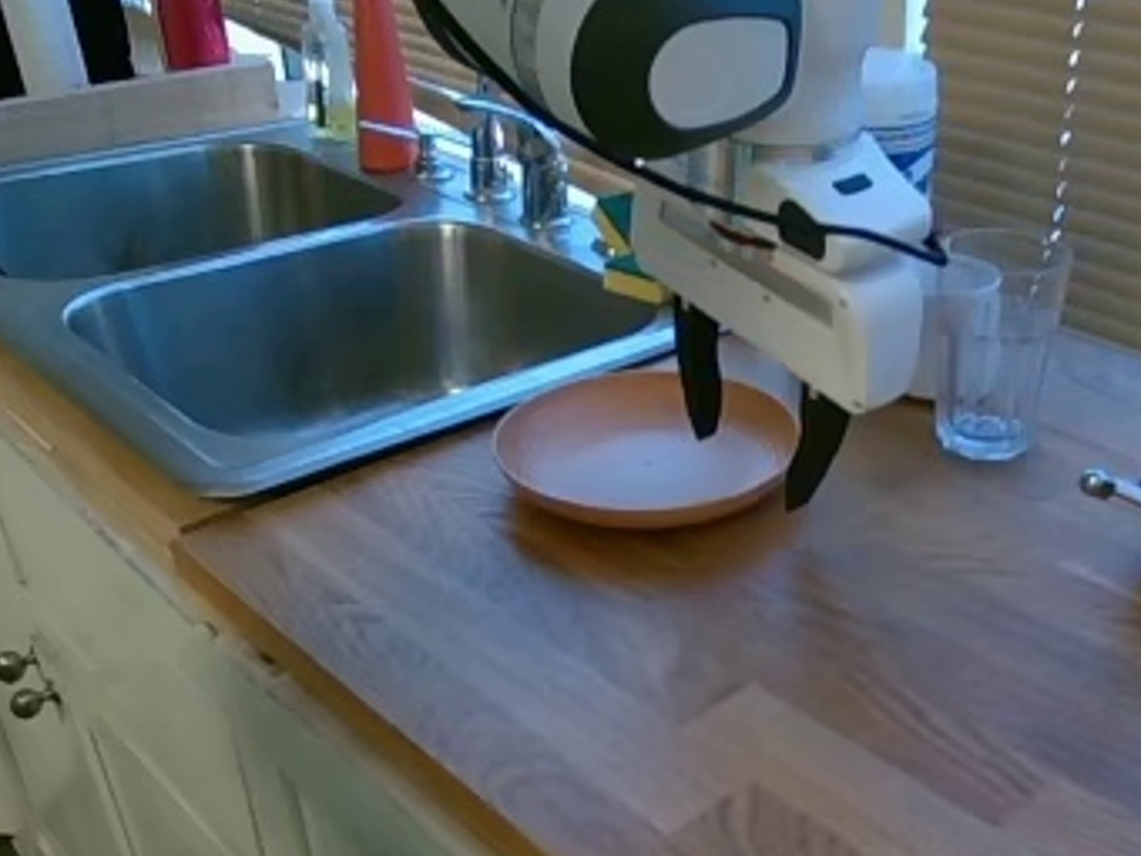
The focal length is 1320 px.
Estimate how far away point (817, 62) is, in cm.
58.7
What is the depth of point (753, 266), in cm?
68.3
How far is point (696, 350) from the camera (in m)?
0.763
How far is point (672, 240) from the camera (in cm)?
72.6
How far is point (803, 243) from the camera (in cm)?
61.7
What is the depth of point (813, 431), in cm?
70.5
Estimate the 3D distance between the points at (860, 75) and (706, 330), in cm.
18.5
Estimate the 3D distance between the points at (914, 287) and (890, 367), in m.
0.040
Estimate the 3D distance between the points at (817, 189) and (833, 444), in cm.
15.7
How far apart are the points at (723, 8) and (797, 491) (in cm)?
28.6
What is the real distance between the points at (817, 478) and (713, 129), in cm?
23.8
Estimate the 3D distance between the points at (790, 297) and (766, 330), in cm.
2.8
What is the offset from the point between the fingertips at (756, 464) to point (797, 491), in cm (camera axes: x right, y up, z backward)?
2.3, -1.8, 4.3
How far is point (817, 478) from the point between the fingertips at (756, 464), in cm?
5.5
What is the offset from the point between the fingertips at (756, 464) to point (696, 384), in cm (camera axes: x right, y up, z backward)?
-3.6, 4.7, 0.5
